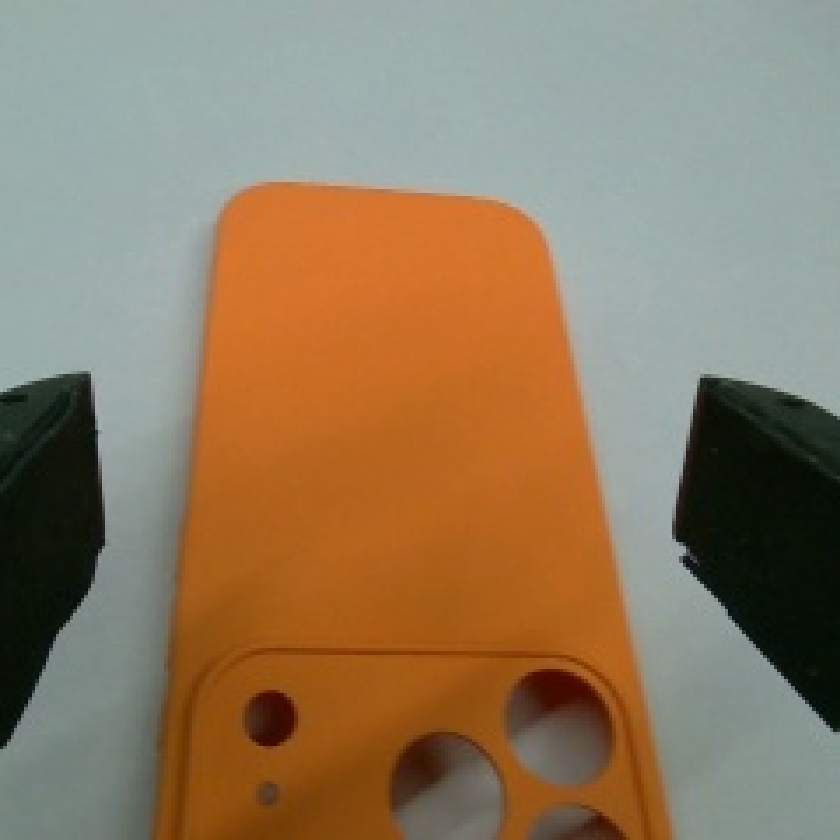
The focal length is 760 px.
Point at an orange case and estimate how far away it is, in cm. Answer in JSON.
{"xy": [397, 526], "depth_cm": 13.2}
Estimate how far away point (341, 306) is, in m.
0.16
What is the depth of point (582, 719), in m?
0.12
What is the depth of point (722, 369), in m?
0.17
